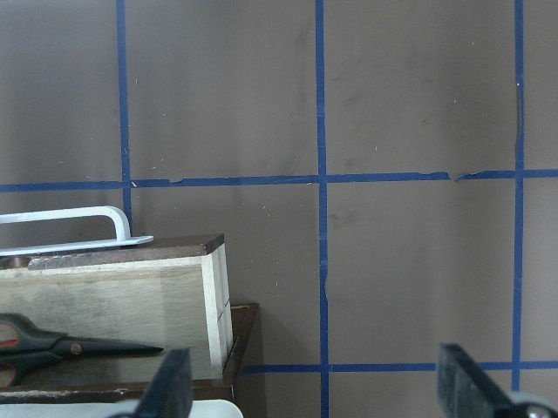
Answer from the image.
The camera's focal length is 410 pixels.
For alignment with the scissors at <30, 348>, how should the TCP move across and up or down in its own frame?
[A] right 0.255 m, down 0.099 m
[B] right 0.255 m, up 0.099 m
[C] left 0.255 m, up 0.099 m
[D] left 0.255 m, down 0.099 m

[D]

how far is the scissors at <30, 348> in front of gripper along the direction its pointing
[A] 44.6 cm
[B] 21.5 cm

[B]

